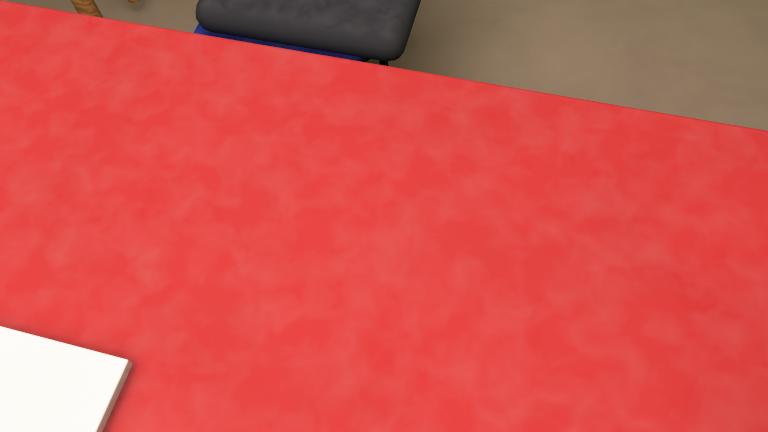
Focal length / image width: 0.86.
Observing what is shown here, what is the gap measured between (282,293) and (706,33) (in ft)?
5.751

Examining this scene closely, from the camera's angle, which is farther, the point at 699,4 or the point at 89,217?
the point at 699,4

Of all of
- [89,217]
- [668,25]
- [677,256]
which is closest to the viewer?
[677,256]

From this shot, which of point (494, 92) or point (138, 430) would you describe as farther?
point (494, 92)

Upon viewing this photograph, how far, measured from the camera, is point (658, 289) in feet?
2.754

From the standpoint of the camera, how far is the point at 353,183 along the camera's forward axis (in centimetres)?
93.7

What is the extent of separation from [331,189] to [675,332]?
18.95 inches

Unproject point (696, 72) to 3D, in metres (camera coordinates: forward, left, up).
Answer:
(1.966, -0.924, 0.424)

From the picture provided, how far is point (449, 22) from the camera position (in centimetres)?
211.0

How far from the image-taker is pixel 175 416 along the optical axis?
790 millimetres

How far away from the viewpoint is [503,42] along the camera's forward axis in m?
2.058

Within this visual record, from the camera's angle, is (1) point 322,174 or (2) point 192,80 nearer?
(1) point 322,174

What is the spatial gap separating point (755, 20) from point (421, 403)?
1.873 metres

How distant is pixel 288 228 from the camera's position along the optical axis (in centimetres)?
90.7

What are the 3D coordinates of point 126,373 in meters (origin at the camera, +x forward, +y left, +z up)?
(0.811, 0.314, -0.192)

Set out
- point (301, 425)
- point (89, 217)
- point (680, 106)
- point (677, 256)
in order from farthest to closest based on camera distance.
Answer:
point (680, 106) > point (89, 217) > point (677, 256) > point (301, 425)

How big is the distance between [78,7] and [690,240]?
131.8 centimetres

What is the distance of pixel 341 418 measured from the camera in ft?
2.560

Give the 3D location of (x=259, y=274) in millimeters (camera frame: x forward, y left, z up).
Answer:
(875, 164, -77)

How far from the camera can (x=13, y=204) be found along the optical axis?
94.7 cm

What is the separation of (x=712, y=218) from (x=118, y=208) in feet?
2.665

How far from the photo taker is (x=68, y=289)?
2.880ft

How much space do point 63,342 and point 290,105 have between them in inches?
17.85
